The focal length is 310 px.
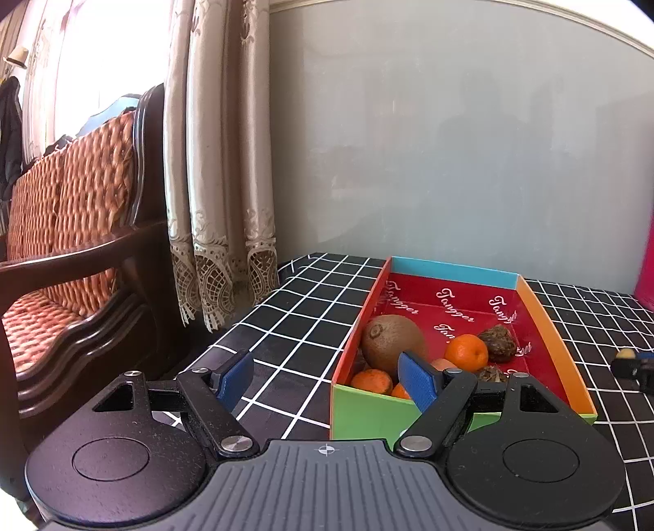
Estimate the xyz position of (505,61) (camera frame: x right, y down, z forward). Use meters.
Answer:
(0.309, -0.386, 0.357)

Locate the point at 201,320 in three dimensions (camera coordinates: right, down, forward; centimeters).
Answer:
(-24.6, 7.4, 56.2)

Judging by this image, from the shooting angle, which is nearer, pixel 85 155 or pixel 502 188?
pixel 502 188

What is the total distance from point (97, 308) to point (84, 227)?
20.6 cm

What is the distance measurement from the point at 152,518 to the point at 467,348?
0.237 meters

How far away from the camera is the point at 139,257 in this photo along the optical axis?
1.724 feet

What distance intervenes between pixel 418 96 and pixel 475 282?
13.39 inches

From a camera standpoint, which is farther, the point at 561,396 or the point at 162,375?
the point at 162,375

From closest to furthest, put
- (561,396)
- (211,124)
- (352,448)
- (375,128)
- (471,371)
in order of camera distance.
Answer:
(352,448) → (561,396) → (471,371) → (211,124) → (375,128)

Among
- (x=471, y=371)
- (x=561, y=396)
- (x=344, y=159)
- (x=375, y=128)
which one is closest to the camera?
(x=561, y=396)

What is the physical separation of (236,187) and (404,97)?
345 mm

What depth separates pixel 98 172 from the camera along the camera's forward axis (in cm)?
54.7

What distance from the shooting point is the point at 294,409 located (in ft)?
0.700

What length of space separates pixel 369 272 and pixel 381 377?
279 millimetres

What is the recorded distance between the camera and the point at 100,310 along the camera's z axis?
1.628 feet

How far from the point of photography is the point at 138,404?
0.227ft

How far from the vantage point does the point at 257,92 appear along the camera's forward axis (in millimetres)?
455

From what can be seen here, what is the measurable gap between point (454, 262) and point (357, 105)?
1.102 ft

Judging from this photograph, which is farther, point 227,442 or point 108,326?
point 108,326

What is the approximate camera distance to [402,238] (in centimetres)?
54.5

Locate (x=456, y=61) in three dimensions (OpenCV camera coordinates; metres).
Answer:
(0.224, -0.383, 0.392)

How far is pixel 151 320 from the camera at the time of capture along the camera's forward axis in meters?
0.581

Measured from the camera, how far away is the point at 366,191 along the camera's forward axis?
537mm
